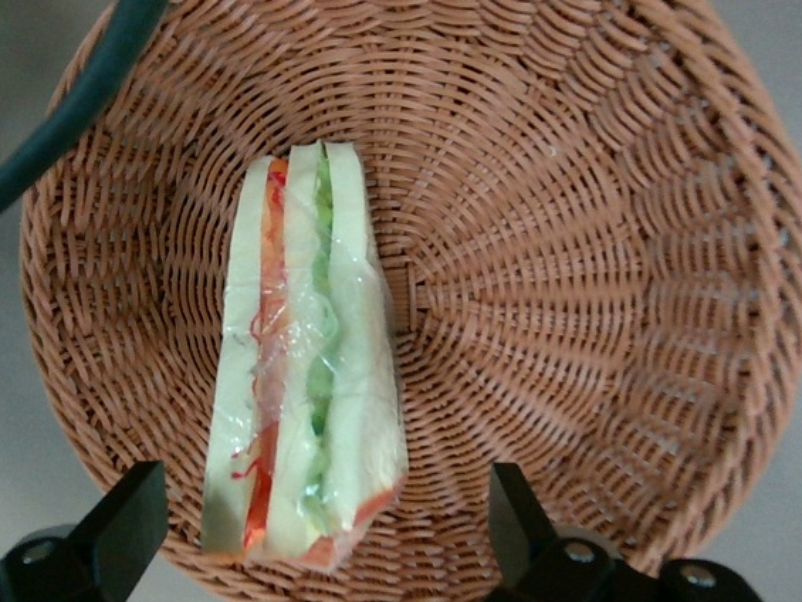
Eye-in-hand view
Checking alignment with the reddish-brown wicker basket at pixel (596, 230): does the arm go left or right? It's right for the reddish-brown wicker basket at pixel (596, 230).
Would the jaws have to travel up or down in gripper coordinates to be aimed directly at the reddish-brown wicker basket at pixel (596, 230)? In the gripper's own frame, pointing straight at the reddish-brown wicker basket at pixel (596, 230) requires the gripper to move up.
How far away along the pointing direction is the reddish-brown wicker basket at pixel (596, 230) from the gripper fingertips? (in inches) 2.8 in or so.
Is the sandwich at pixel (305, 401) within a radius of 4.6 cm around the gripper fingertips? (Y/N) Y
